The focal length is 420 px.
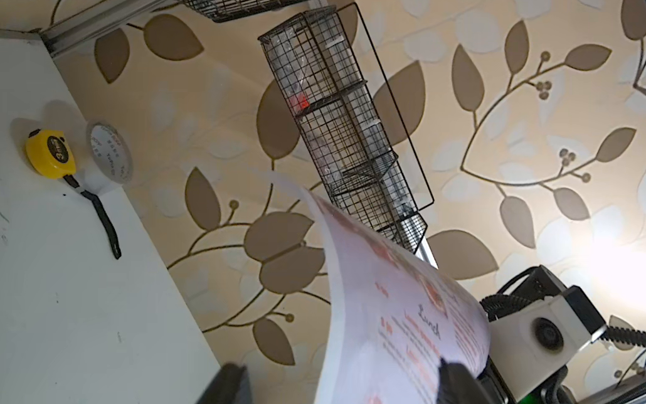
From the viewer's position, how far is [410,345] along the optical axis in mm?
154

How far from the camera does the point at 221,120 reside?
742 mm

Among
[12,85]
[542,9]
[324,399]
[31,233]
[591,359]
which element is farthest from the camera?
[591,359]

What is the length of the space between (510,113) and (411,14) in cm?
24.6

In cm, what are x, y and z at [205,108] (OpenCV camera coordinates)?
(-20.4, -15.7, 73.6)

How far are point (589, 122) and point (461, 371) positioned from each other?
0.81 meters

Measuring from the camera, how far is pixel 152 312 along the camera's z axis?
66.2 cm

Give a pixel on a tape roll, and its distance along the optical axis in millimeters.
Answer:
[108, 152], 616 millimeters

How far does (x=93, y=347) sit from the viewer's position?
0.53m

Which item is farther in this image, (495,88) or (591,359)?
(591,359)

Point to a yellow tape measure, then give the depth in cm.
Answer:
(49, 152), 53.3 cm

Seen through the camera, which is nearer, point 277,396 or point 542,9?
point 542,9

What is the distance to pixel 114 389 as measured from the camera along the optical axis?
1.770 ft

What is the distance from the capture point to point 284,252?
31.86 inches

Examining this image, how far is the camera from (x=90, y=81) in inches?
28.52

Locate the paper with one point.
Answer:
(397, 312)

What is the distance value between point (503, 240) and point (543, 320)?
0.52m

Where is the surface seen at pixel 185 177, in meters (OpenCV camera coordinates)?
(-0.245, -0.045, 0.770)

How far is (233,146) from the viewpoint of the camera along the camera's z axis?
0.75 metres

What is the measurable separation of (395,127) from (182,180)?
393 mm
